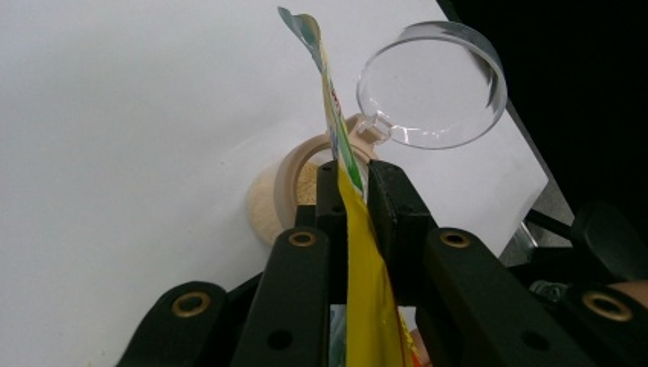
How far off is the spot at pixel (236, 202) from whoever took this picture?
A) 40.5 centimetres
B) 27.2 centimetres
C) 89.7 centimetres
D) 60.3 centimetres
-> B
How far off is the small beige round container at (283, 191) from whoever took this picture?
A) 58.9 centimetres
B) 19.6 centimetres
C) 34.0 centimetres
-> B
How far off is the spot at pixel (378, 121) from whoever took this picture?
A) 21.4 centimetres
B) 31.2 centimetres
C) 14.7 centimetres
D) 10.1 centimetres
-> A
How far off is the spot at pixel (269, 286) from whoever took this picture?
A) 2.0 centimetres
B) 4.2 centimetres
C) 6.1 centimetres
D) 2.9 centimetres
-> C
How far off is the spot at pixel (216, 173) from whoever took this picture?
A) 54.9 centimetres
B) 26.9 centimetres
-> B
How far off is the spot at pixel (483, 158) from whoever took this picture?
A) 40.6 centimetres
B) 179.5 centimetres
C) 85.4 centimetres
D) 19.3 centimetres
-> A
